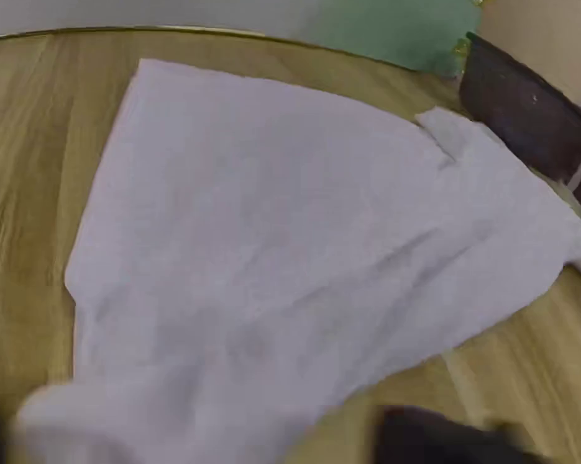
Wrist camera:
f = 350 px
Between pixel (294, 224) and pixel (121, 373), the one that comes first in depth is pixel (121, 373).
The actual distance between pixel (212, 82) and pixel (294, 224) is close to 22.3 cm.
Measured from the camera, pixel (212, 82) is 36.6 cm away.
The depth of pixel (256, 276) exceeds that of pixel (179, 329) by 3.9 cm.
